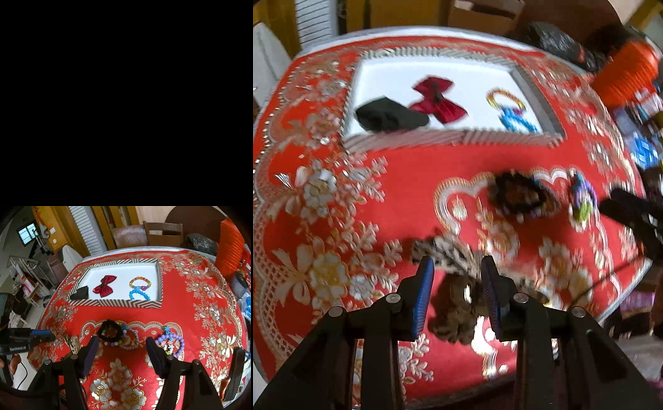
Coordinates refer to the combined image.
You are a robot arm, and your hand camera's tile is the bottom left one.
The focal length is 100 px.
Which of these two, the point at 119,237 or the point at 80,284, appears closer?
the point at 80,284

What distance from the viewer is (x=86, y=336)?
25.6cm

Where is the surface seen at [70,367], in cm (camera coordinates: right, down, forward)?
(-4.2, 4.5, 6.3)

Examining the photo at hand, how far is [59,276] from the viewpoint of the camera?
3.281ft

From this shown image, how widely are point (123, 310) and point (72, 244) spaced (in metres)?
1.185

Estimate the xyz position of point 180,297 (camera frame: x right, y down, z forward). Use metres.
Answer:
(0.181, -0.048, 0.249)

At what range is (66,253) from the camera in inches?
29.67

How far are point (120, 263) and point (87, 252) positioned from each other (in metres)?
0.992

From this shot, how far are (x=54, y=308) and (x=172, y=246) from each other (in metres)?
1.083

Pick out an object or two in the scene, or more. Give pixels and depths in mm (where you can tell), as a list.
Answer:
- black cloth [80,293]: 296 mm
- black bead bracelet [110,331]
- black bag [200,243]
- orange jug [230,248]
- striped tray [119,303]: 263 mm
- purple bead bracelet [171,342]

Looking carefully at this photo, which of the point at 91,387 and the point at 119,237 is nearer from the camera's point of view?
the point at 91,387

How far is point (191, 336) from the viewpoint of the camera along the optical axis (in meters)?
0.184

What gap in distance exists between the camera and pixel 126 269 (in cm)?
37.9

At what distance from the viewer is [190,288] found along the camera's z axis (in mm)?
255

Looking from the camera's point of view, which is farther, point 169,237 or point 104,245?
point 104,245

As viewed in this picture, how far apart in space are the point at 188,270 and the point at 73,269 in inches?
27.43

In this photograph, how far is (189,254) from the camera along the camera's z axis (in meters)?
0.348

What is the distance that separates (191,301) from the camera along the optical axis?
9.08 inches
